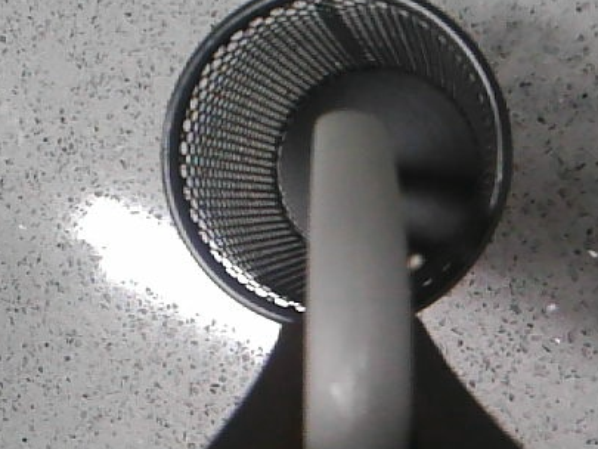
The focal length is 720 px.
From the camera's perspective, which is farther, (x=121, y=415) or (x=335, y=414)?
(x=121, y=415)

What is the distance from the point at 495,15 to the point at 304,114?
82mm

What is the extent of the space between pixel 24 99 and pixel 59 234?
59 millimetres

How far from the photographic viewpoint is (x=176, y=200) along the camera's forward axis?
194 millimetres

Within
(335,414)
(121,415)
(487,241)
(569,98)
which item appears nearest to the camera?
(335,414)

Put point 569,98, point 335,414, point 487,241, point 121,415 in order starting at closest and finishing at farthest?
1. point 335,414
2. point 487,241
3. point 569,98
4. point 121,415

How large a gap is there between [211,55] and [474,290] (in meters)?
0.135

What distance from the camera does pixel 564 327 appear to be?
0.852 ft

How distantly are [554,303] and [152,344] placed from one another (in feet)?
0.512

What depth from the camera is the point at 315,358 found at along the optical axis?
0.253 ft

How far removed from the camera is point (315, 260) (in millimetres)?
83

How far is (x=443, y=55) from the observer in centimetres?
19.9

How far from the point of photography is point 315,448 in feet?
0.249

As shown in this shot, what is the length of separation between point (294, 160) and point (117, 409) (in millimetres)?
123

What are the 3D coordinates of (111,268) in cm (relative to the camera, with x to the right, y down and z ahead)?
(-7.5, 1.7, 30.1)

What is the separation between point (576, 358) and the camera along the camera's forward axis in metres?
0.259

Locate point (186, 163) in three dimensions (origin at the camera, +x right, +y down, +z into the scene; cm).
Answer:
(-3.0, -1.7, 19.8)

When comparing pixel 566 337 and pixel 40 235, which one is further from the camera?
pixel 40 235

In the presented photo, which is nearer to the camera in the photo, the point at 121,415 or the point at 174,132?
the point at 174,132

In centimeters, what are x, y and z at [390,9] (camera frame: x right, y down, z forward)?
(2.4, -5.6, 18.6)

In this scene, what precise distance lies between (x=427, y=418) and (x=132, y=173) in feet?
0.772

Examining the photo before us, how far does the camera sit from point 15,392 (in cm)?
31.1

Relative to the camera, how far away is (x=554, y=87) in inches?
10.27
